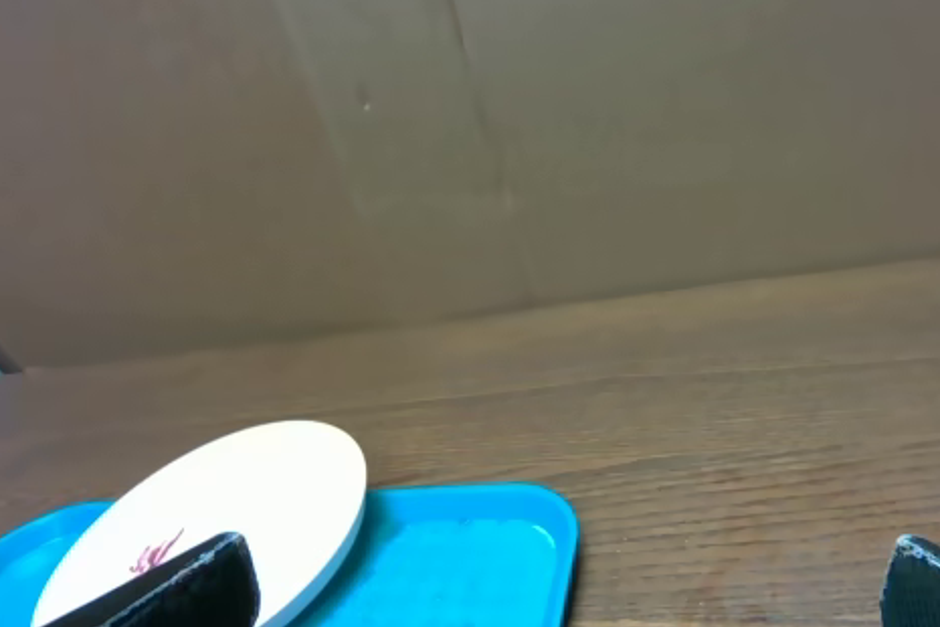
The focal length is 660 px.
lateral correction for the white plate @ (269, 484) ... Left
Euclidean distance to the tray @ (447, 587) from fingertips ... 0.275 meters
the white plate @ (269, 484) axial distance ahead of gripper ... 0.278 meters
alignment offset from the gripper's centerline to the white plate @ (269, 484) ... 0.198 meters left / 0.202 meters down
